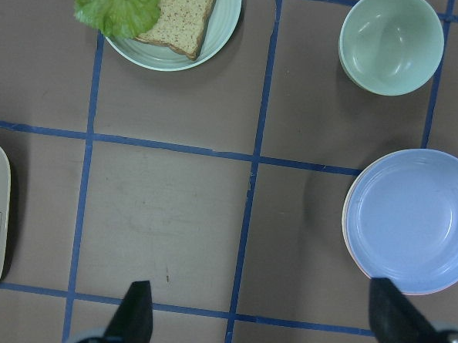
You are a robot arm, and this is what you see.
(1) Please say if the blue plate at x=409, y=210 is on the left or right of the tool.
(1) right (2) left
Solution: (1) right
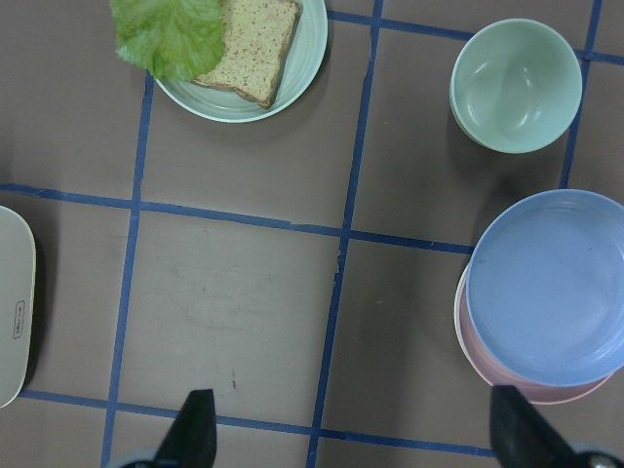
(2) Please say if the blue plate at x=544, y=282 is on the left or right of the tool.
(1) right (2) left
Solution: (1) right
